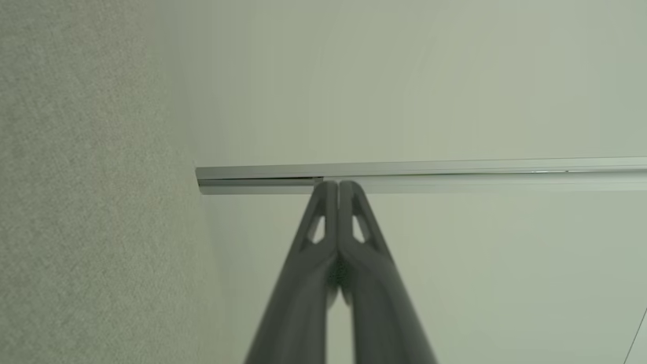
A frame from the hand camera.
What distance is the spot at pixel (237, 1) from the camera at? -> 0.619 meters
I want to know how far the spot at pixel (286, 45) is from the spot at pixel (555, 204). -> 0.618 meters
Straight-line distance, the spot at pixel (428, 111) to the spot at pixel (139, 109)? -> 0.512 meters
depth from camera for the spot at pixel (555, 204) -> 0.770 meters
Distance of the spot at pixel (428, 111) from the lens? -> 0.690 meters
